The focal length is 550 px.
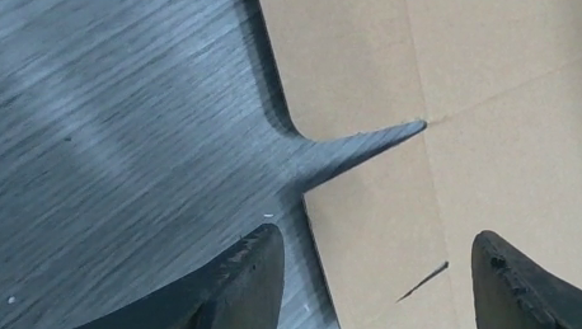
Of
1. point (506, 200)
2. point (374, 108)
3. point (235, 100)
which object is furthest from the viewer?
point (506, 200)

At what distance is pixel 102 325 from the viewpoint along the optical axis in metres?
0.084

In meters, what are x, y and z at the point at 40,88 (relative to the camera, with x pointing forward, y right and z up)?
(0.140, -0.058, 0.018)

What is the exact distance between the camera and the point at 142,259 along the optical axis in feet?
0.516

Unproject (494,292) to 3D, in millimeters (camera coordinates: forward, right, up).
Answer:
(101, 39, -25)

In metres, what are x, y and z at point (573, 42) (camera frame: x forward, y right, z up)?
(0.235, 0.130, 0.057)

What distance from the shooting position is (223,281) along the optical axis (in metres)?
0.102

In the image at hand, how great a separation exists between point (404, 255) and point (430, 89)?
0.063m

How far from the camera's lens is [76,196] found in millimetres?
147

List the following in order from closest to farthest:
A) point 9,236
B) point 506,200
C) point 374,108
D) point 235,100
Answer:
point 9,236 → point 235,100 → point 374,108 → point 506,200

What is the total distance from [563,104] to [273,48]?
0.489 feet

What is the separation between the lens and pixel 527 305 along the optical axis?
0.267ft

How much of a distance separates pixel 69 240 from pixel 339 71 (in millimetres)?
91

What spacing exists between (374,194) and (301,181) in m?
0.030

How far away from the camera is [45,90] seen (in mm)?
141

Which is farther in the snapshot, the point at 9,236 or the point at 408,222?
the point at 408,222

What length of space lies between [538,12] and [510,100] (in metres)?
0.041

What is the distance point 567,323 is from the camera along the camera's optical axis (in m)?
0.072

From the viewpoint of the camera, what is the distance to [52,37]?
140mm

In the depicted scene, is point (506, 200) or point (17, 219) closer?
point (17, 219)

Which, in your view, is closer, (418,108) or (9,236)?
(9,236)

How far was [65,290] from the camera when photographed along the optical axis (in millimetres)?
149

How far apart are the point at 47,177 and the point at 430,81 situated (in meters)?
0.125
